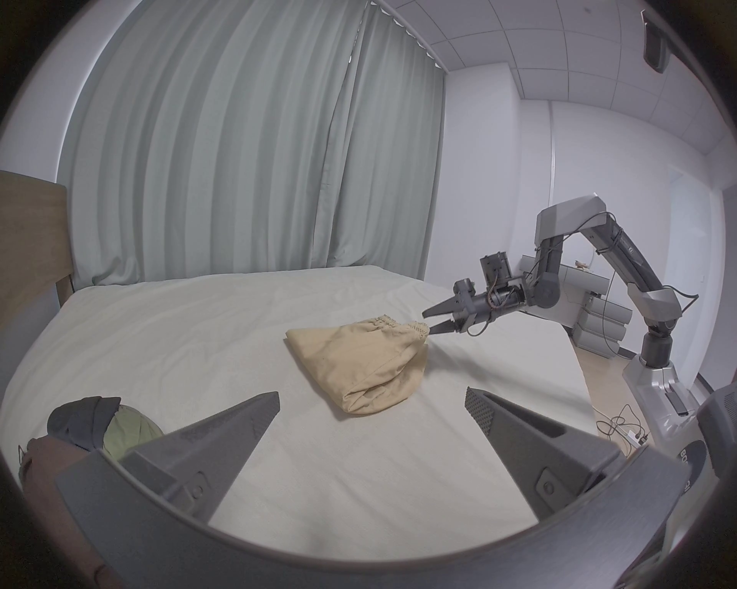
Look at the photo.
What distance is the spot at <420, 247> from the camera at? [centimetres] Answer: Its depth is about 208 centimetres.
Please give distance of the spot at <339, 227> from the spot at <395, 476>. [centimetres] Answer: Approximately 141 centimetres.
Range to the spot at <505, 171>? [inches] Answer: 62 inches, roughly.
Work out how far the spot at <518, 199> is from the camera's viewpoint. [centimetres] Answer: It's about 187 centimetres away.
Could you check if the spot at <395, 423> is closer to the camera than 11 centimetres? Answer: no
